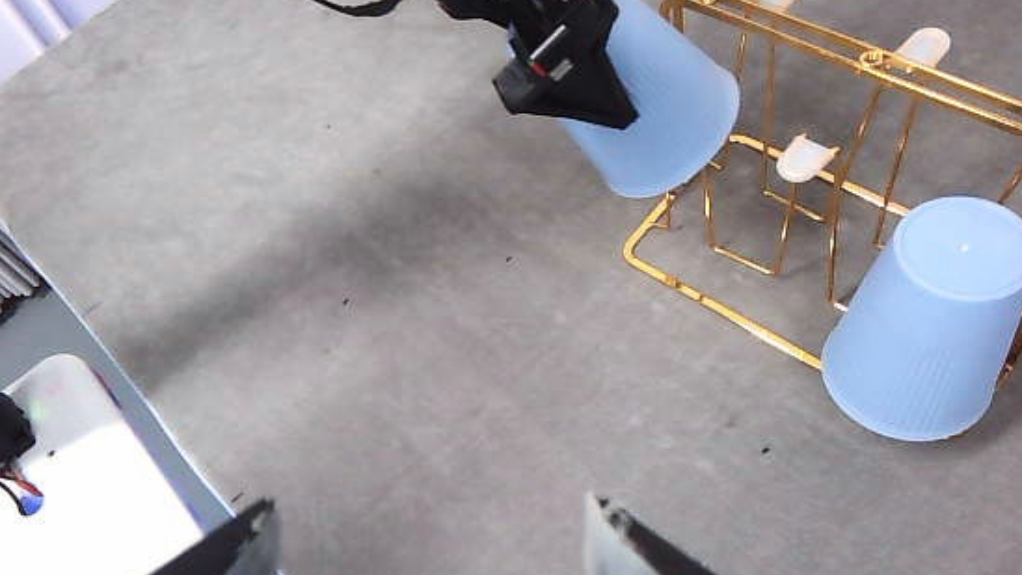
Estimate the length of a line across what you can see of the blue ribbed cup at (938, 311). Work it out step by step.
Actual size ≈ 12.6 cm
Endpoints: (878, 432), (992, 203)
Size in pixels = √((992 - 878)² + (432 - 203)²) = 256 px
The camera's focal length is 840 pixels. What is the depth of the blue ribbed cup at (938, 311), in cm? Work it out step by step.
Distance from the camera = focal length × actual size / size in pixels = 840 × 12.6 / 256 = 41.3 cm
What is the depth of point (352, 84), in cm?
71.4
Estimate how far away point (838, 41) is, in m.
0.40
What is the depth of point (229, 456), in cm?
56.1
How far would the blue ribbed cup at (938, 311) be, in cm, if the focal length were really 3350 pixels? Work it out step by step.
Distance from the camera = focal length × actual size / size in pixels = 3350 × 12.6 / 256 = 164.9 cm
